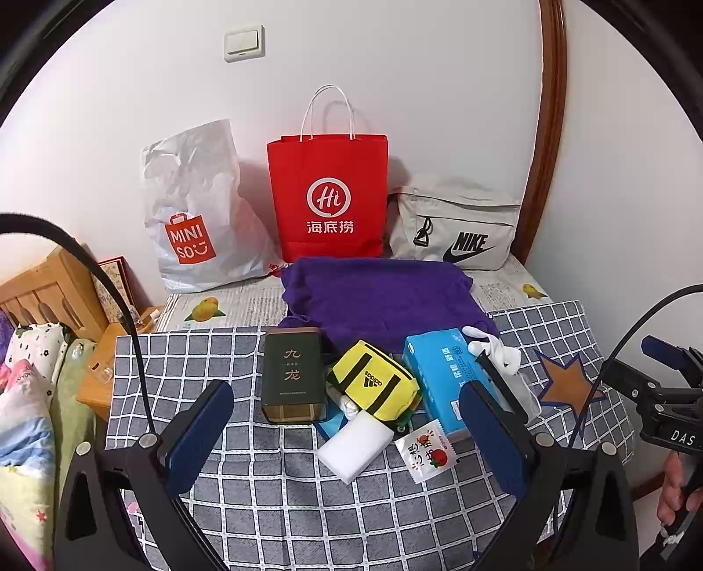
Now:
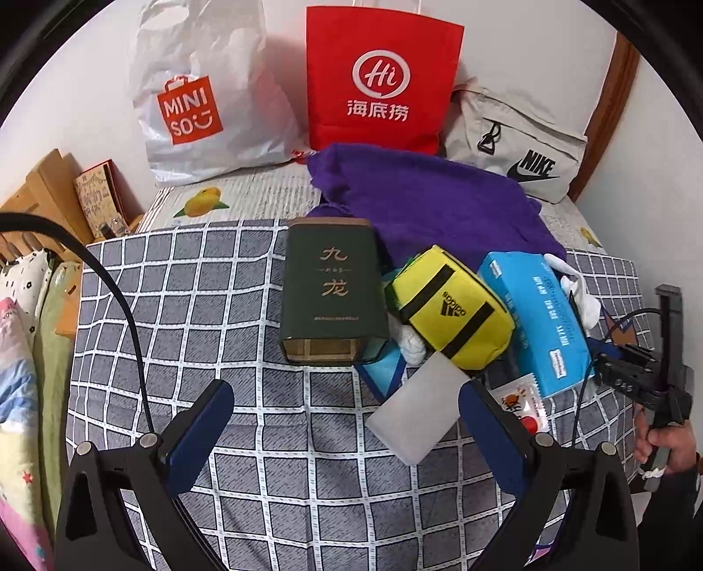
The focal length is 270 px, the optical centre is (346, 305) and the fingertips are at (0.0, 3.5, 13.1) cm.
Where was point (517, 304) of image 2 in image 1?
[426, 371]
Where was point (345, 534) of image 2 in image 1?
[307, 530]
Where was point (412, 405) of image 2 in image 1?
[344, 443]
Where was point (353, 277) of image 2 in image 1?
[304, 368]
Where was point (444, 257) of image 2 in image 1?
[365, 348]
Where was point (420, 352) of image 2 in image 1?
[354, 412]
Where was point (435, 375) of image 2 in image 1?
[360, 425]
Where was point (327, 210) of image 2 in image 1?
[291, 320]
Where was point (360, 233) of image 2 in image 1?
[310, 337]
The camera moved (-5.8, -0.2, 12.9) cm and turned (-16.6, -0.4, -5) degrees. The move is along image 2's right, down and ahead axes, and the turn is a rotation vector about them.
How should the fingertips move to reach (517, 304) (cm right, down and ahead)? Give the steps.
In image 1: (426, 371)
Lens distortion: too large to triangulate
Estimated depth: about 21.6 cm
Right of the camera: about 16.0 cm
Down from the camera: about -0.1 cm
From the fingertips = (right, down, depth) - fingertips = (16.0, -0.1, 21.6) - (0.0, 3.5, 13.1) = (16.0, -3.6, 8.5) cm
Is that point where the fingertips would close? no
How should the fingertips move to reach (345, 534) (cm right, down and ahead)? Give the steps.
In image 1: (307, 530)
Lens distortion: too large to triangulate
Estimated depth: about 15.0 cm
Right of the camera: about -0.1 cm
Down from the camera: about 17.4 cm
From the fingertips = (right, down, depth) - fingertips = (-0.1, 17.4, 15.0) - (0.0, 3.5, 13.1) = (-0.1, 13.9, 1.9) cm
Is that point where the fingertips would close? no
